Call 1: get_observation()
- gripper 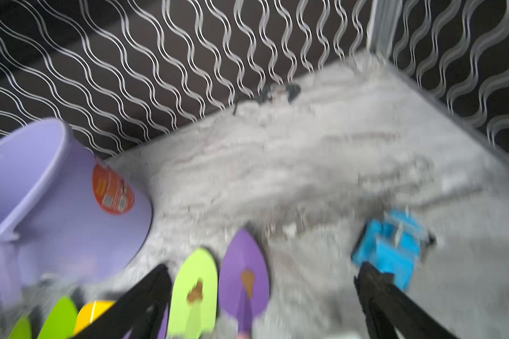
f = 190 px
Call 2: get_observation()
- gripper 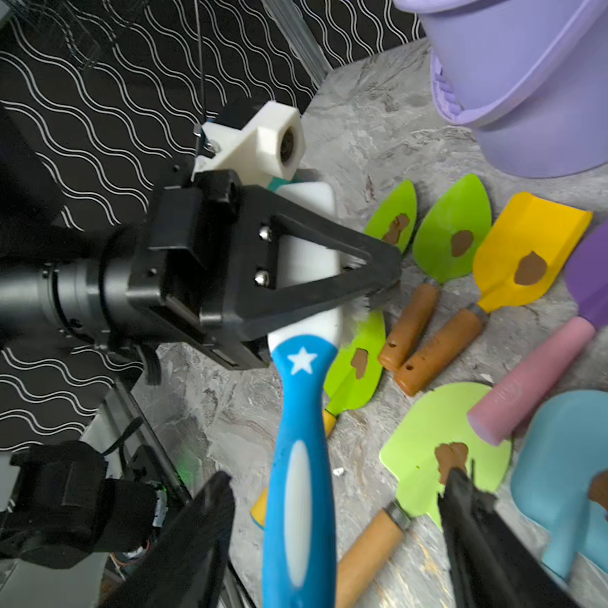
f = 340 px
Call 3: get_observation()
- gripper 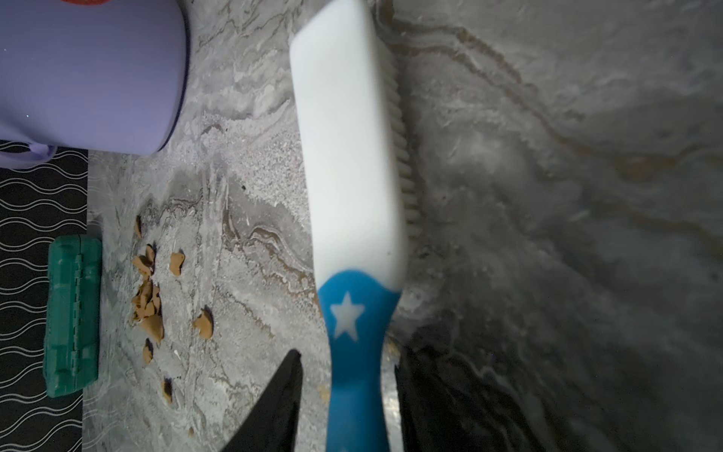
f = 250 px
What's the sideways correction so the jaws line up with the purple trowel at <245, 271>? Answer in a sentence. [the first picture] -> The arm's lateral step to align the jaws with the purple trowel at <245, 271> is 2.8 cm left.
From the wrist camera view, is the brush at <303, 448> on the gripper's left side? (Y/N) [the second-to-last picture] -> Y
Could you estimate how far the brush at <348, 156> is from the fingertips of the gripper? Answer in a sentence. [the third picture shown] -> The gap from the gripper tips to the brush at <348, 156> is around 7.1 cm.
